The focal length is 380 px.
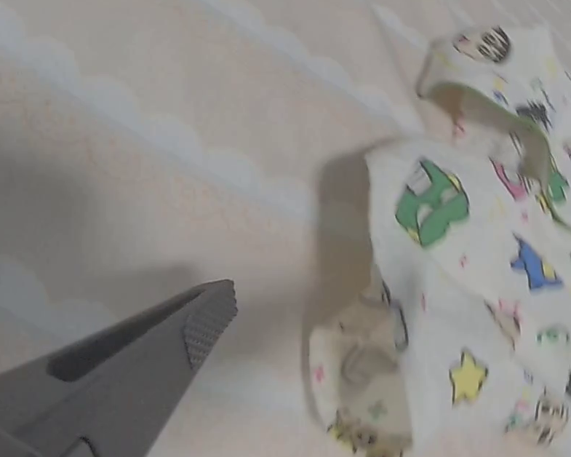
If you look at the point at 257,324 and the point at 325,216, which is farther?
the point at 325,216

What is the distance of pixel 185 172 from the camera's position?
0.156 metres

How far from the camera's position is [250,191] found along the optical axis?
0.166 m

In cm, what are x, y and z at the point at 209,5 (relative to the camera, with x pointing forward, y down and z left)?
(17.1, -10.6, 4.4)

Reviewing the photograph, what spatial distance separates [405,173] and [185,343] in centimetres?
11.3

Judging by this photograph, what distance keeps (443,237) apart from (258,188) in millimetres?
89

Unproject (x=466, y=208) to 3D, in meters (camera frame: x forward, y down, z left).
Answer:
(0.175, -0.006, -0.088)

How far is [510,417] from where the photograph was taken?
0.170 metres

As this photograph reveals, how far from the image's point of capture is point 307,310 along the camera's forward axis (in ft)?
0.543

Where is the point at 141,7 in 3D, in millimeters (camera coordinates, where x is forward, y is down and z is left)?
(157, -94, 73)

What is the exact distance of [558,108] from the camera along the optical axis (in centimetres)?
24.8

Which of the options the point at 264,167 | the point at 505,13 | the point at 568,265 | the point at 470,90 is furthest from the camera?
the point at 505,13

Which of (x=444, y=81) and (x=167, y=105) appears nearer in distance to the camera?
(x=167, y=105)

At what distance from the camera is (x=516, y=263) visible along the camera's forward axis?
21.0cm

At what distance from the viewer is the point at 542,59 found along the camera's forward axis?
22.6 cm

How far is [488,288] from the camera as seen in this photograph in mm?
203

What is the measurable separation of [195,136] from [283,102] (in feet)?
0.155

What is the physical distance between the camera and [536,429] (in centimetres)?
17.8

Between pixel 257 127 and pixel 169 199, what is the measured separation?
0.051 meters

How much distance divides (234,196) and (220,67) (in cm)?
6.1

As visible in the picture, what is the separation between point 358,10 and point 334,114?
8.4 cm

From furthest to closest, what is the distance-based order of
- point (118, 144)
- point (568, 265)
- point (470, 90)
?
1. point (568, 265)
2. point (470, 90)
3. point (118, 144)

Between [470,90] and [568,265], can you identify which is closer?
[470,90]
